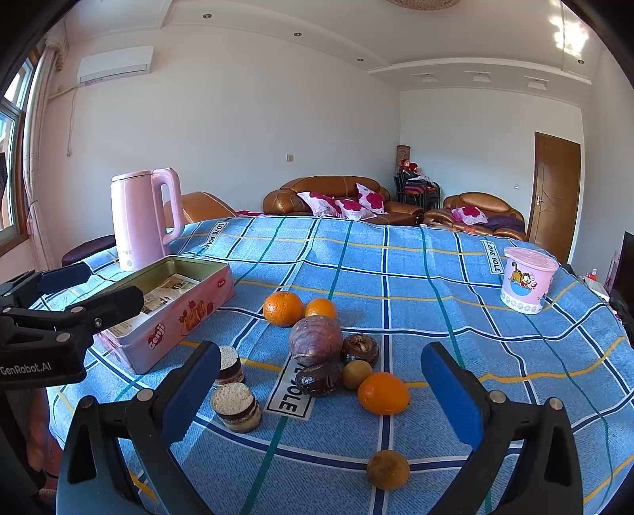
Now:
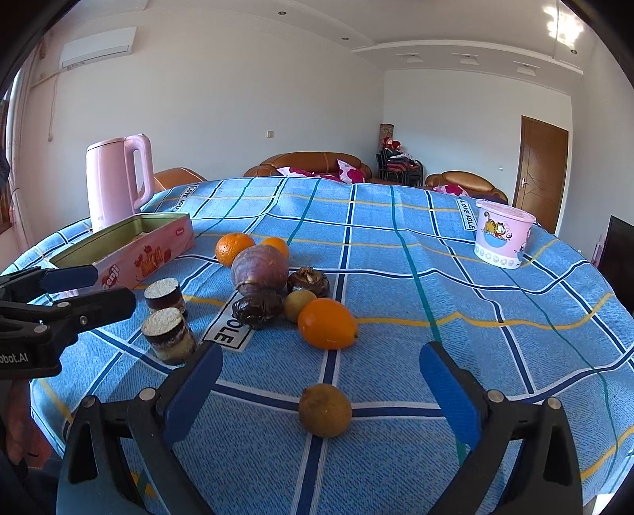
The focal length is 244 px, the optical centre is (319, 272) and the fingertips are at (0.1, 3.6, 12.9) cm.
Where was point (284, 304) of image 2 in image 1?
[343, 374]
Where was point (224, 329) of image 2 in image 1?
[287, 397]
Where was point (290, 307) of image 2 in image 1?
[349, 378]
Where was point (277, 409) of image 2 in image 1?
[346, 469]
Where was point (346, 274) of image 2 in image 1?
[391, 335]
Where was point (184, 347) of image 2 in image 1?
[254, 419]
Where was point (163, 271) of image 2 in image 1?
[207, 325]
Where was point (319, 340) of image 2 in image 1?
[377, 408]
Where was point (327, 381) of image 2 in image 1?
[385, 443]
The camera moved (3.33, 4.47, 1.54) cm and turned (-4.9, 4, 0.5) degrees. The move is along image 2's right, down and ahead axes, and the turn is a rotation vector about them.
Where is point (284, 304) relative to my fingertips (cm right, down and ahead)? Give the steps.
In image 1: (343, 374)
Lens distortion: too large to triangulate
Estimated depth ≈ 17.9 cm
Right of the camera = (x - centre x) * depth / focal length = (284 - 319) * 17.9 / 244 = -2.6 cm
Down from the camera = (y - centre y) * depth / focal length = (304 - 272) * 17.9 / 244 = 2.3 cm
From the fingertips = (right, down, depth) - fingertips = (-2.6, 2.3, 17.9) - (0.1, 3.6, 12.9) = (-2.7, -1.3, 5.0) cm
Between the fingers? no
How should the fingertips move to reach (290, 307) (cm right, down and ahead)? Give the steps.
In image 1: (349, 378)
Lens distortion: too large to triangulate
Estimated depth ≈ 17.6 cm
Right of the camera = (x - centre x) * depth / focal length = (290 - 319) * 17.6 / 244 = -2.1 cm
Down from the camera = (y - centre y) * depth / focal length = (307 - 272) * 17.6 / 244 = 2.5 cm
From the fingertips = (right, down, depth) - fingertips = (-2.1, 2.5, 17.6) - (0.1, 3.6, 12.9) = (-2.2, -1.1, 4.7) cm
Between the fingers? no
